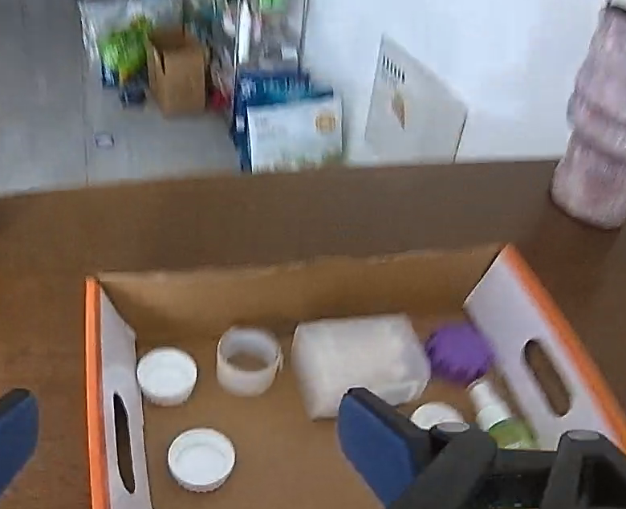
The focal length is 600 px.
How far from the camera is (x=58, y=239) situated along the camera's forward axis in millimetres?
500

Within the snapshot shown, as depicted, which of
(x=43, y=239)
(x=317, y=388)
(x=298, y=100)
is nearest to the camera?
(x=317, y=388)

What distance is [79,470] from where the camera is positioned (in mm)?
340

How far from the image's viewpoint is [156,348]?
0.42 m

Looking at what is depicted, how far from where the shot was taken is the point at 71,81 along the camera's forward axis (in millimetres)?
2411

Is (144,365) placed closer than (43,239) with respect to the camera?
Yes

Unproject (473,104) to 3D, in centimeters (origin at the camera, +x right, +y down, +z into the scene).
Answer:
(34.9, -31.2, 122.4)

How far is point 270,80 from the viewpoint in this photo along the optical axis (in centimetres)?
196.3

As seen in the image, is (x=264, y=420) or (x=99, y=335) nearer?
(x=99, y=335)

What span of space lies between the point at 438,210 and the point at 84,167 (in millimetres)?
1587

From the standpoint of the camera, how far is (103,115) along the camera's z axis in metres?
2.19

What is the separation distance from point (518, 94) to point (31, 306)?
96.4 centimetres

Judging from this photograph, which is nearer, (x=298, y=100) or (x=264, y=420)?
(x=264, y=420)

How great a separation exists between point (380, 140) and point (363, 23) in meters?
0.35

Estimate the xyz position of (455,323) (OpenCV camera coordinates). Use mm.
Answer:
(122, 57, 498)

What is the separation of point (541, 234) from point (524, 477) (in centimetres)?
58.0

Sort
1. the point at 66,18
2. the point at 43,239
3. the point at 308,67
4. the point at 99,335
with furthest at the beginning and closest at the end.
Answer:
1. the point at 66,18
2. the point at 308,67
3. the point at 43,239
4. the point at 99,335

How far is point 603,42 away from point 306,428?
19.83 inches

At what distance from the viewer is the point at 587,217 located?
0.66 m

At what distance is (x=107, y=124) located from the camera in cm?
214.0

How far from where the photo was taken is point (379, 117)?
159.5 centimetres

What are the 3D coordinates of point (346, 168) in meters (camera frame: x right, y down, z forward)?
(0.038, -0.095, 0.665)

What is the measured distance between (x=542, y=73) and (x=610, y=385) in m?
0.71
